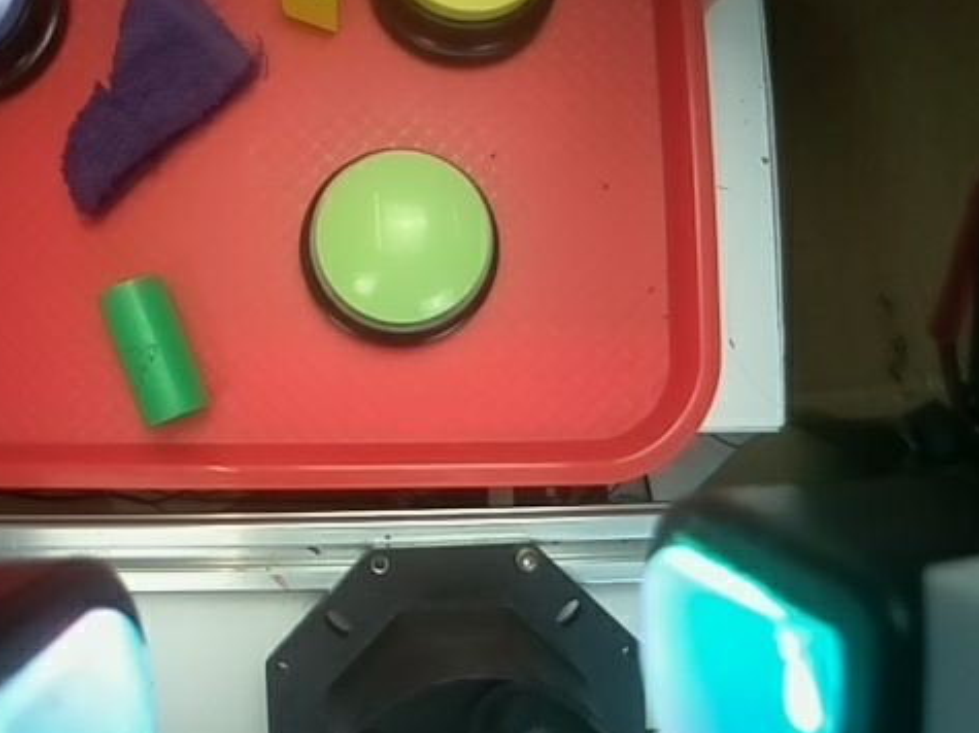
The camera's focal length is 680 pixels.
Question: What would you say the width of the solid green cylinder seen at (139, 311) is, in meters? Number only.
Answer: 0.026

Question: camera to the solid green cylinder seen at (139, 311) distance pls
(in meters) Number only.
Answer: 0.272

